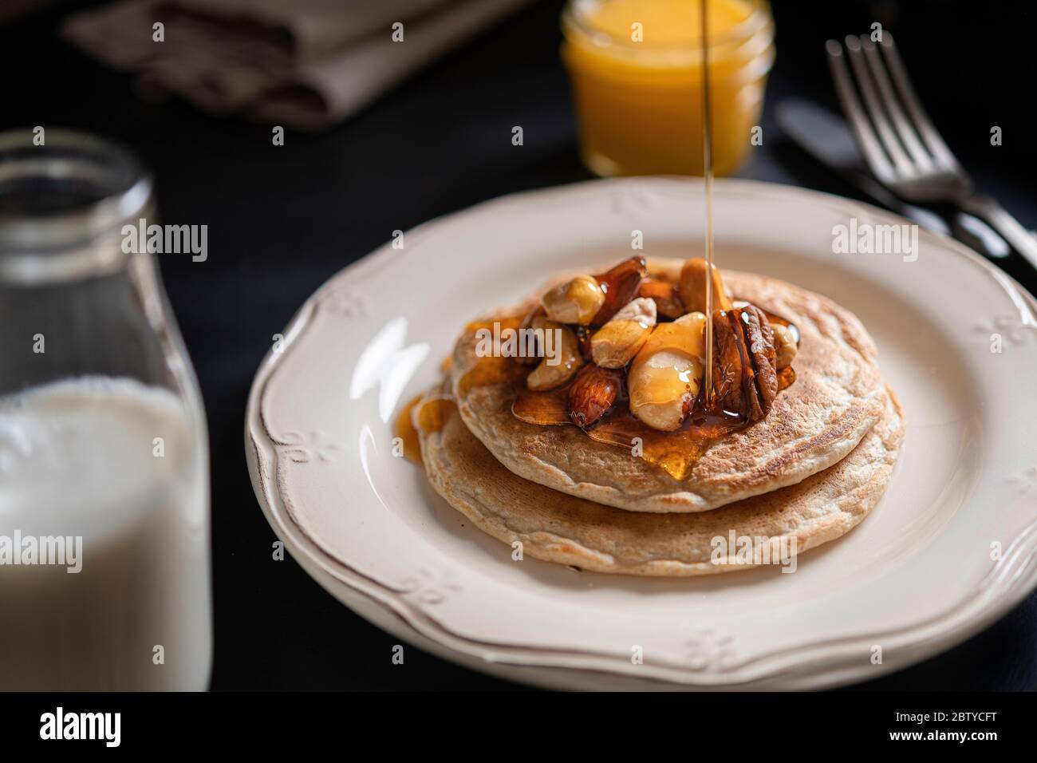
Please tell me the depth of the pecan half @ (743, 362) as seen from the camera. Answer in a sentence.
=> The depth is 431 millimetres.
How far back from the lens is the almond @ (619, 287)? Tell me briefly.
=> Estimated at 448 millimetres.
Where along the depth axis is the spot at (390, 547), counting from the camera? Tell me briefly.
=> 406 millimetres or so.
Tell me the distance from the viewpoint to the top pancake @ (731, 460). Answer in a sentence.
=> I'd say 420 millimetres.
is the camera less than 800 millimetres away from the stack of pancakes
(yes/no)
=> yes
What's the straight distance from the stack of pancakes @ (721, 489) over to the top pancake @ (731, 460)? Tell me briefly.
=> Looks like 9 millimetres.
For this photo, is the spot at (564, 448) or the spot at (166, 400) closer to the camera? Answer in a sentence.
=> The spot at (166, 400) is closer.
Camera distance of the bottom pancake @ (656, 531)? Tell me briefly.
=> Roughly 416 millimetres.
